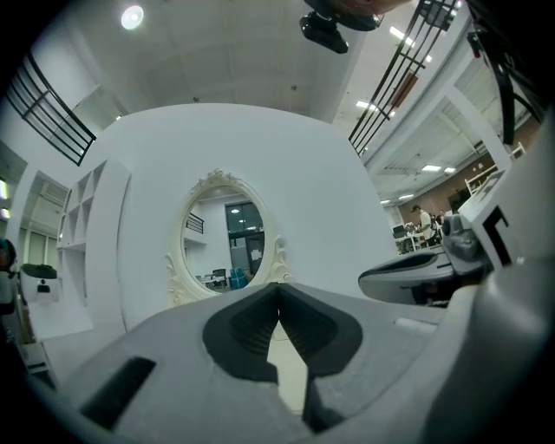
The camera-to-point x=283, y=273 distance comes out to 590 mm.
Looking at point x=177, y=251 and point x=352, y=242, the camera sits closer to point x=177, y=251.
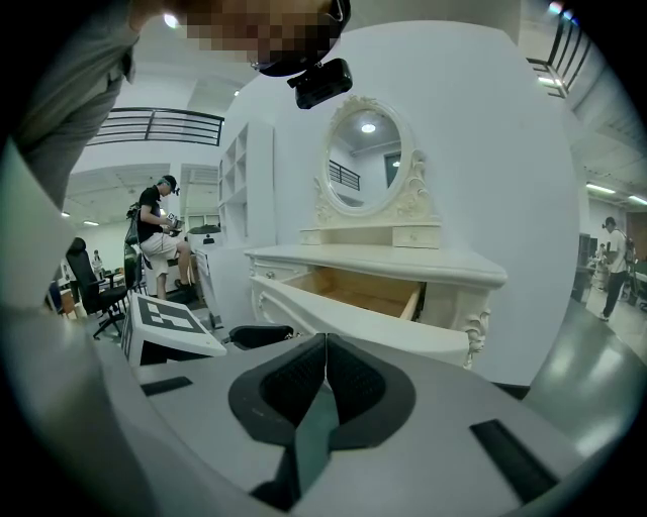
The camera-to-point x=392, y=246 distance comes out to 588 mm.
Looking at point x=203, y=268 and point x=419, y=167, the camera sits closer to point x=419, y=167.
